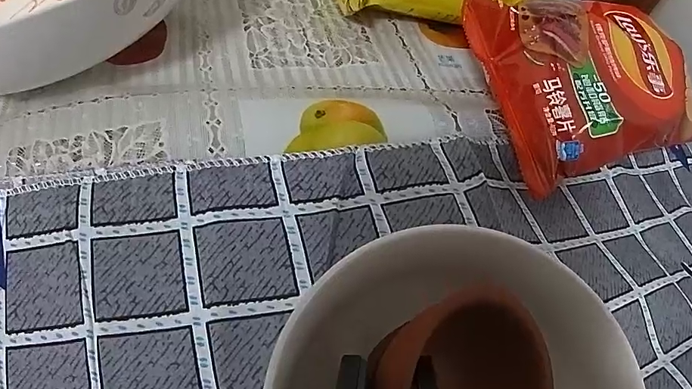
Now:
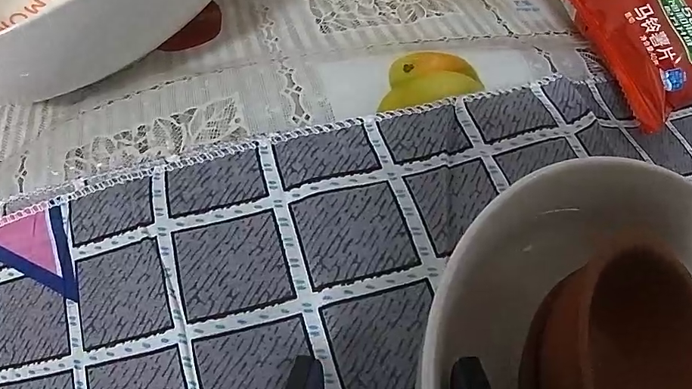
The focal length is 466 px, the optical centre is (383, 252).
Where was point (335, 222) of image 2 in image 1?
[230, 249]
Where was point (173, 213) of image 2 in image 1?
[95, 221]
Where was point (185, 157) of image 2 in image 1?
[111, 172]
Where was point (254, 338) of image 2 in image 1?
[149, 341]
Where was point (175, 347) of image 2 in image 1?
[82, 341]
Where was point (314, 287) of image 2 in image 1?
[205, 304]
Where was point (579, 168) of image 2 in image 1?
[439, 233]
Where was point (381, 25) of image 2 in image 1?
[307, 67]
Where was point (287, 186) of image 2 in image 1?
[194, 211]
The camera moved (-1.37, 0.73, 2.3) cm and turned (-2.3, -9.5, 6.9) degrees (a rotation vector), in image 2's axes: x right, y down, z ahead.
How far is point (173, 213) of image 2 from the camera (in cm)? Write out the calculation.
Match in image 1: (95, 221)
Lens distortion: too large to triangulate
Depth by eye ≈ 15.4 cm
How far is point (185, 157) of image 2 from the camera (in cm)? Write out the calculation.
Match in image 1: (111, 172)
Lens distortion: too large to triangulate
Depth by eye ≈ 16.3 cm
